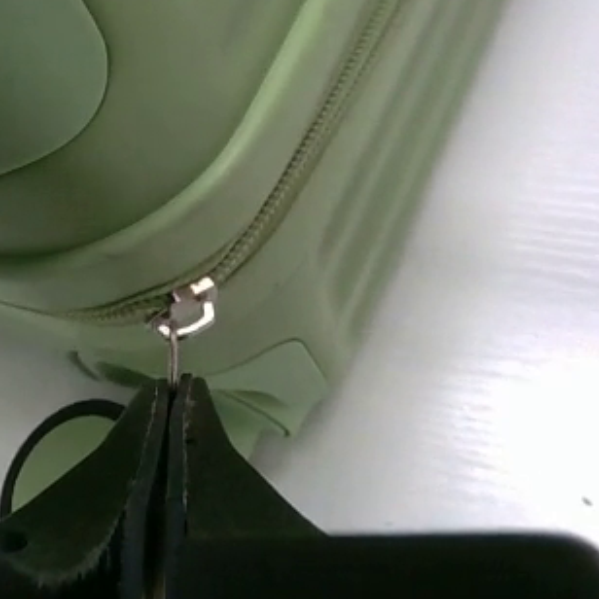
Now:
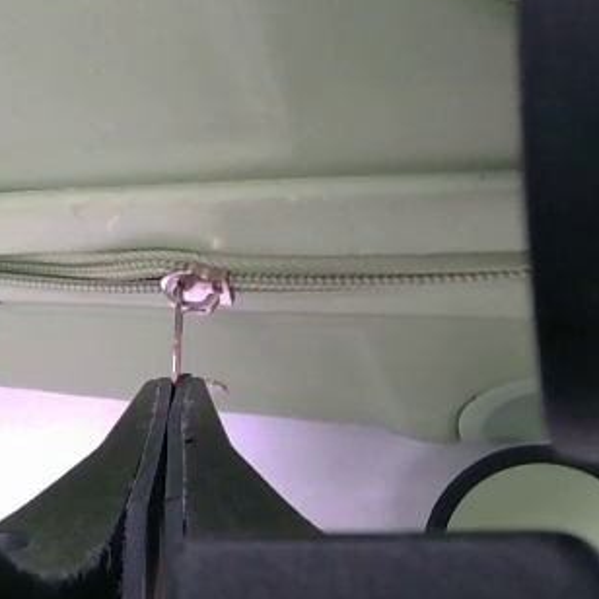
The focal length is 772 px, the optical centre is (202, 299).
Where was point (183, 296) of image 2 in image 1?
moved
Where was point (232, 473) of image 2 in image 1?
on the gripper
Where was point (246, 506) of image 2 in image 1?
on the gripper
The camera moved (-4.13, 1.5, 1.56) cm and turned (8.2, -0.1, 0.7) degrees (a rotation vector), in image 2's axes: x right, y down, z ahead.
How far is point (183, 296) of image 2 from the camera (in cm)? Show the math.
Match in image 1: it moved, so can't triangulate
Depth by eye ≈ 15.3 cm
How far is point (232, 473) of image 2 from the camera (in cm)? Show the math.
Match in image 1: it moves with the camera, so can't triangulate
Depth by eye ≈ 9.7 cm
